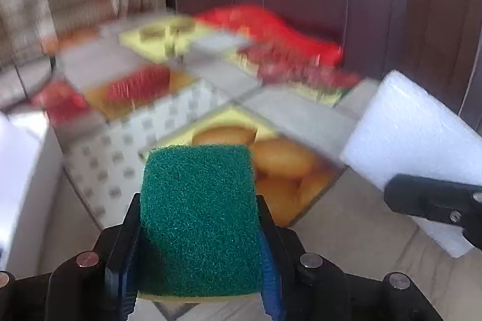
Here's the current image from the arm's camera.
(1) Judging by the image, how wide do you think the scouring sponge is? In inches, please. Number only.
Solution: 1.5
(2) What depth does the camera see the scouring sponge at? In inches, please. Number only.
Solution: 3.9
